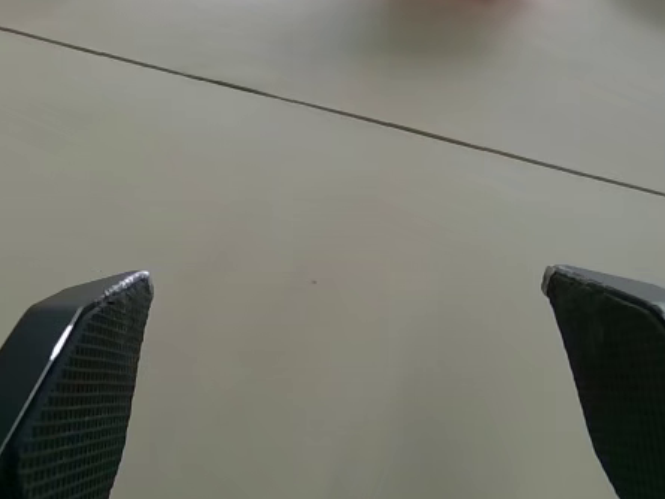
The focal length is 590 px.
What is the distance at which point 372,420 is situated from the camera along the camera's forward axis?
132mm

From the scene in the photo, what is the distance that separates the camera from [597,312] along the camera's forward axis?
0.287 feet

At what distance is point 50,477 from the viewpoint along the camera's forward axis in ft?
0.198

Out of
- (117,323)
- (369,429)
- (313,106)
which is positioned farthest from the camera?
(313,106)

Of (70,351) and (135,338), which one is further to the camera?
(135,338)

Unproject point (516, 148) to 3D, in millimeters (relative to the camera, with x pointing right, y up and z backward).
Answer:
(69, 38, -227)

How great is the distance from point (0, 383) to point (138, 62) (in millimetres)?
231

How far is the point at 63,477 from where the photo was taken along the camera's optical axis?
2.49 inches

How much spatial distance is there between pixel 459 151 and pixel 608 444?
15.5 cm

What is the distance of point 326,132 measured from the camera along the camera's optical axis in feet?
0.757

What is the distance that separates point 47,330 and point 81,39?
0.823 feet

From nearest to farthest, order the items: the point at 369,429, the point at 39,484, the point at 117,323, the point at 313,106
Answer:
1. the point at 39,484
2. the point at 117,323
3. the point at 369,429
4. the point at 313,106

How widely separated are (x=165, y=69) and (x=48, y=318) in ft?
0.699

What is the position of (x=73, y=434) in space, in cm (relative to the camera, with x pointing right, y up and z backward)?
(-3.0, -2.1, -6.6)

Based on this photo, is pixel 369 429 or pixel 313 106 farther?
pixel 313 106

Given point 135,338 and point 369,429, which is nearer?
point 135,338

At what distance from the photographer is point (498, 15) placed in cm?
29.8

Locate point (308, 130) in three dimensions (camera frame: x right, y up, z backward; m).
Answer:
(-0.010, 0.047, -0.231)

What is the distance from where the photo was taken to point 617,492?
0.082 metres

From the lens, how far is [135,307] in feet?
0.301

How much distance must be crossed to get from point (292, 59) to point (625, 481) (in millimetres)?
227

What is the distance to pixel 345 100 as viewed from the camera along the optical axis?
0.245 metres
